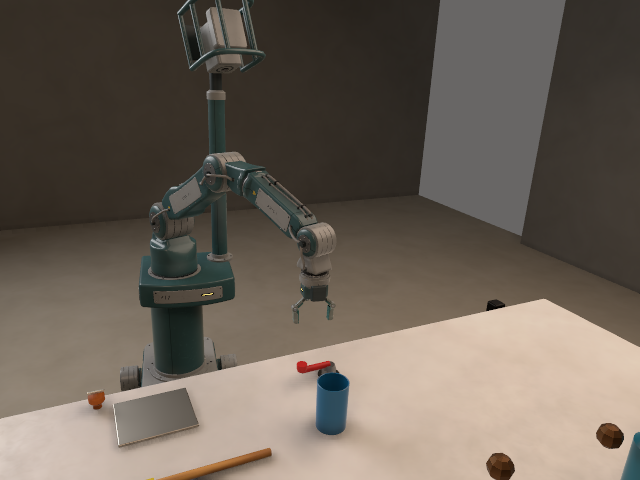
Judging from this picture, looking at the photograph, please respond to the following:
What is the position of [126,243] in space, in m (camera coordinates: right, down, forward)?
(-1.626, 0.029, 4.188)

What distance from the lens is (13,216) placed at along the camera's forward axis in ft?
14.329

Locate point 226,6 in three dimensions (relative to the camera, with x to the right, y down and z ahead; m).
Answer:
(-0.858, -2.143, 4.573)

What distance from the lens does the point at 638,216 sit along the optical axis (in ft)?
11.833

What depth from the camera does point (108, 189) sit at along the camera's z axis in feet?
15.208

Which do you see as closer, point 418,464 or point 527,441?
point 418,464

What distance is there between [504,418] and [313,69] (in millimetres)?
4571

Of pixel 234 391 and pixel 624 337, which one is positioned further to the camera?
pixel 624 337

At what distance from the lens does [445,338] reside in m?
1.444

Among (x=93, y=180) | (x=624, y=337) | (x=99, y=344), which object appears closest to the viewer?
(x=99, y=344)

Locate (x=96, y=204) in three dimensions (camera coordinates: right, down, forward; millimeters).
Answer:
(-2077, -330, 4632)

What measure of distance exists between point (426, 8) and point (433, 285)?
3413 mm

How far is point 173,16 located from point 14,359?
320.1 centimetres

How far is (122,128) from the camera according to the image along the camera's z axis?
14.834 feet

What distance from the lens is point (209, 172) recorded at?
4.144 ft

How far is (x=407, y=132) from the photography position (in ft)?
19.248

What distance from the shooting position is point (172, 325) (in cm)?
162.3

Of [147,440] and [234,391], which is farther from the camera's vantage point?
[234,391]

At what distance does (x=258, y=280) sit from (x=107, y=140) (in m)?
2.101

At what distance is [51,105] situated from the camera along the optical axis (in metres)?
4.225

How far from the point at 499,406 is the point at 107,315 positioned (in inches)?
99.32

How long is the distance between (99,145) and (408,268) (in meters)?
2.942

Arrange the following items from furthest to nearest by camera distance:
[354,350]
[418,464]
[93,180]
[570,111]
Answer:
[93,180] → [570,111] → [354,350] → [418,464]
